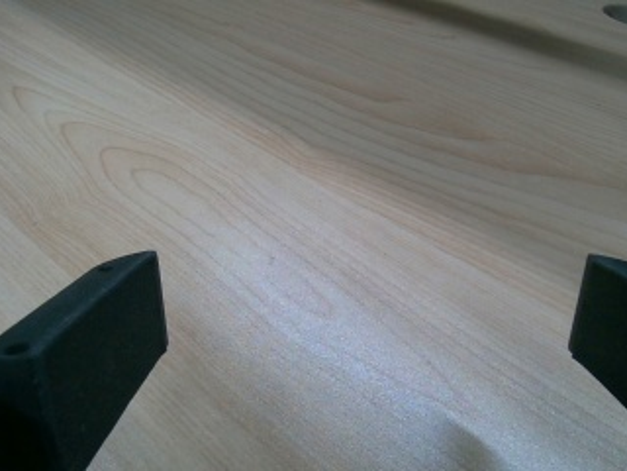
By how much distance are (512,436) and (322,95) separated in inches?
4.29

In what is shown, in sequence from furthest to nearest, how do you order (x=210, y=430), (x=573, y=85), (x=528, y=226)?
1. (x=573, y=85)
2. (x=528, y=226)
3. (x=210, y=430)

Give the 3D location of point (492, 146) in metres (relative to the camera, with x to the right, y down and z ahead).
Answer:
(0.053, -0.026, 0.124)

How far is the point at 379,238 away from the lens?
0.096m

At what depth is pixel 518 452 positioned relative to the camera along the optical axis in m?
0.066

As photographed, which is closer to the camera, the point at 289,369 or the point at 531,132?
the point at 289,369

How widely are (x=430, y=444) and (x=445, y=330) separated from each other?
0.022 m

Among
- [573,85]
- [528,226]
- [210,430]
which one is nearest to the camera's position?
[210,430]

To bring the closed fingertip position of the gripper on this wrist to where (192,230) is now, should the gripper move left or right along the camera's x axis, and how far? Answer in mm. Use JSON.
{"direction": "left", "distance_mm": 40}

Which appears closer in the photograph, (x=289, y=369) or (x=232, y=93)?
(x=289, y=369)

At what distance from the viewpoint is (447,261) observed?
0.305 ft

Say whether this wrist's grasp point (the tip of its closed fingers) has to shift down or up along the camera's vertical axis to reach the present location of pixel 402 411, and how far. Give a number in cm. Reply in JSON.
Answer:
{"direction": "down", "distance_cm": 2.3}

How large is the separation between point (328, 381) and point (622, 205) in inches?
3.68

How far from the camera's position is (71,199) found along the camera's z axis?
0.327 feet

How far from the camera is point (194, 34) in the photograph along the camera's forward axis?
0.537 feet

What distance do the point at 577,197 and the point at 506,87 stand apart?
0.059 m

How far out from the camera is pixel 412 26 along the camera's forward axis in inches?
7.19

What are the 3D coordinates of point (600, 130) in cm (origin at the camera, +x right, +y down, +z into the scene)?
(9.3, -3.4, 13.4)

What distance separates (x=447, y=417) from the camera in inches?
2.75

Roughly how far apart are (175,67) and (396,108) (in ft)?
0.247

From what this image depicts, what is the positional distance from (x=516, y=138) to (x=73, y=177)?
124 mm

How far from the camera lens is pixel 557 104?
0.144 meters

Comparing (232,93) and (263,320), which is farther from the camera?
(232,93)

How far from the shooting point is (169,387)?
71 millimetres

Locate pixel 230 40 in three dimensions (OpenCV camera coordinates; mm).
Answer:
(-31, -74, 162)

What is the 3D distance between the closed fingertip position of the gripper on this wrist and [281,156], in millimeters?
35

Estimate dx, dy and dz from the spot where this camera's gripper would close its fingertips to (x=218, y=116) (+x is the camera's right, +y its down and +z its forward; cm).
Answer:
(-4.1, -4.1, 1.4)
